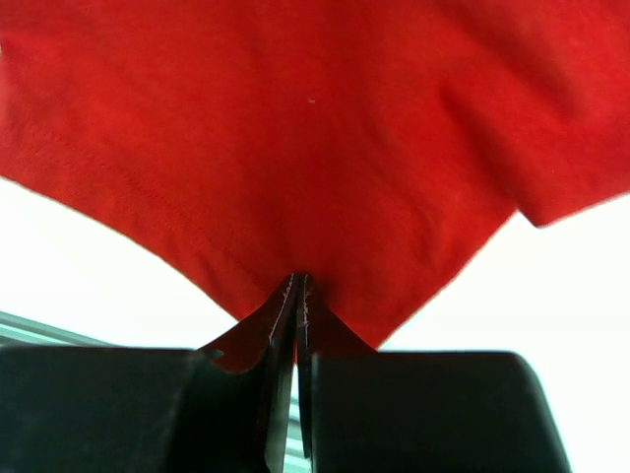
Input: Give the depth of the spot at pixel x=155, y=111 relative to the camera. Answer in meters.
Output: About 0.125 meters from the camera.
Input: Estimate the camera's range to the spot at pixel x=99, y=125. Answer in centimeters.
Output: It's 12.9 centimeters away.
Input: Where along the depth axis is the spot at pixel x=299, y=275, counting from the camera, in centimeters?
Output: Depth: 14.3 centimeters.
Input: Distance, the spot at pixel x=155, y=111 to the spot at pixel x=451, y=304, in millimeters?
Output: I get 125 millimeters.
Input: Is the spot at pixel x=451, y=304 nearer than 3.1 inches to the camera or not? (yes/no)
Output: no
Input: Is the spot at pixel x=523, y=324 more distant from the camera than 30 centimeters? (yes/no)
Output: no
